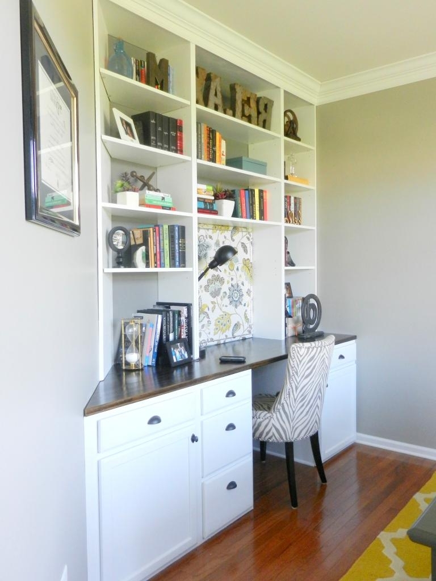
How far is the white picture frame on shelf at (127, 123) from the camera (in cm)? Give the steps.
Edge pixels: (112, 107), (138, 143)
True size ≈ 21.9 cm
Size in pixels = √((138 − 112)² + (143 − 107)²) = 44 px
Focal length ≈ 470 px
Distance = focal length × true size / size in pixels = 470 × 21.9 / 44 = 233.9 cm
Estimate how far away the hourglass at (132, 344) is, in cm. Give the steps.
Edge pixels: (132, 318), (131, 370)
True size ≈ 26.6 cm
Size in pixels = √((132 − 131)² + (370 − 318)²) = 52 px
Distance = focal length × true size / size in pixels = 470 × 26.6 / 52 = 240.4 cm
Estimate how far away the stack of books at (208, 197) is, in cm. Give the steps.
Edge pixels: (206, 184), (207, 214)
True size ≈ 17.5 cm
Size in pixels = √((207 − 206)² + (214 − 184)²) = 30 px
Distance = focal length × true size / size in pixels = 470 × 17.5 / 30 = 274.2 cm
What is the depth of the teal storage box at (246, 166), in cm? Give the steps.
Edge pixels: (226, 159), (266, 169)
True size ≈ 27.5 cm
Size in pixels = √((266 − 226)² + (169 − 159)²) = 41 px
Distance = focal length × true size / size in pixels = 470 × 27.5 / 41 = 315.2 cm
